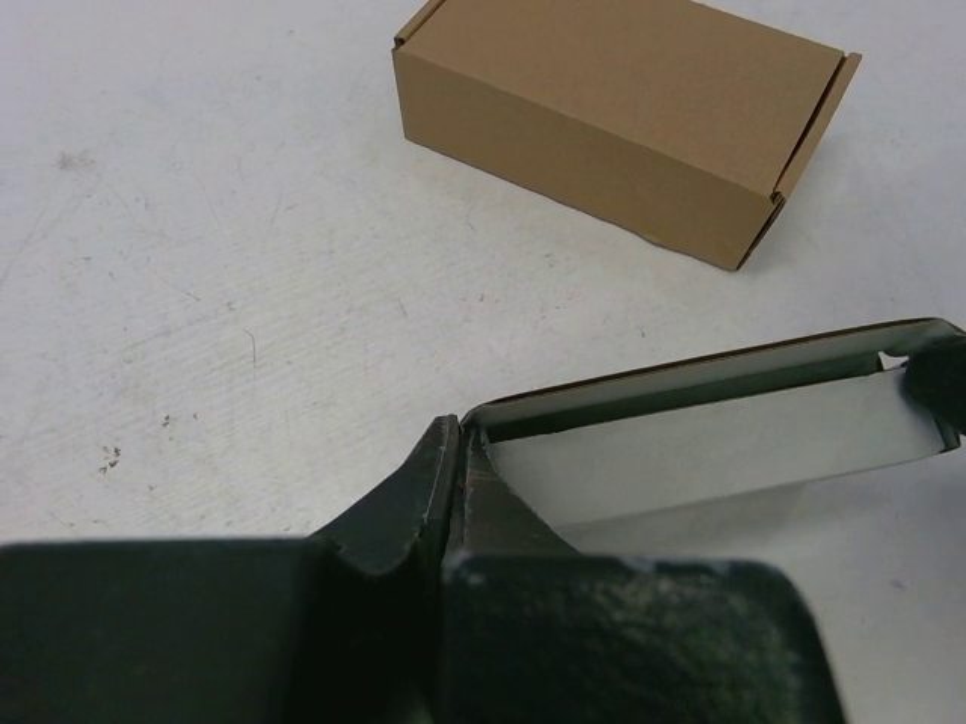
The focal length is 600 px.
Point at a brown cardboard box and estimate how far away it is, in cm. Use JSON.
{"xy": [672, 119], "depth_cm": 23.7}
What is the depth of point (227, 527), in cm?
22.9
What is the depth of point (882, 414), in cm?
15.1
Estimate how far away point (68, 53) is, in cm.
34.2
